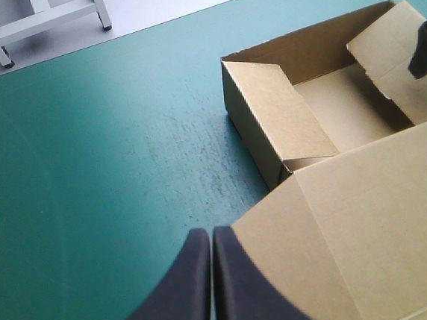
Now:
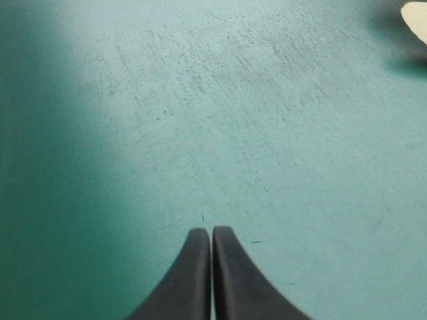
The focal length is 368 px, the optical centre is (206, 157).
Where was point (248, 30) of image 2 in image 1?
hidden
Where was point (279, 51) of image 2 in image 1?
hidden
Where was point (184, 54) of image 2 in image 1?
[205, 149]
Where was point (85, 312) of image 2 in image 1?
out of view
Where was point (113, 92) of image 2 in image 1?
[146, 193]
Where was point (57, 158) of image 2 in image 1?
[107, 267]
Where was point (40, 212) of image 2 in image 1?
out of view
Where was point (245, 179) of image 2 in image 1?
hidden
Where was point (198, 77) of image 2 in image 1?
[218, 178]
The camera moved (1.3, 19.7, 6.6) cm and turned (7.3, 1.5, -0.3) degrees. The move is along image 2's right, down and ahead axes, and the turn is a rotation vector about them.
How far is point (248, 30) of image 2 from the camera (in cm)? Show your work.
In image 1: hidden, so can't triangulate
Estimated depth ≈ 52.0 cm
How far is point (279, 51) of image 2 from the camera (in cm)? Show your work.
In image 1: hidden, so can't triangulate
Estimated depth ≈ 47.8 cm
